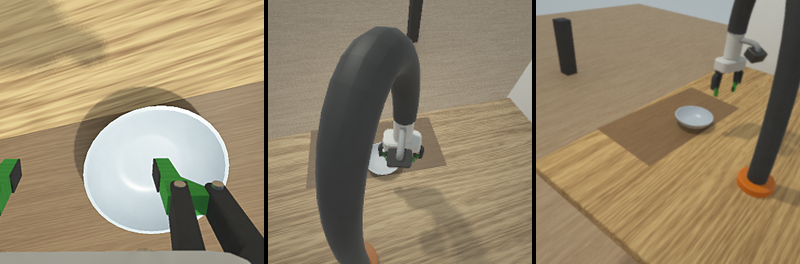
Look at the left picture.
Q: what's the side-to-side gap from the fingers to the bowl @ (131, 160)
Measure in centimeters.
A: 3.5 centimetres to the right
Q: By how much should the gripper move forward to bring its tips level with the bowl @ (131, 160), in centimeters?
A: roughly 11.7 centimetres
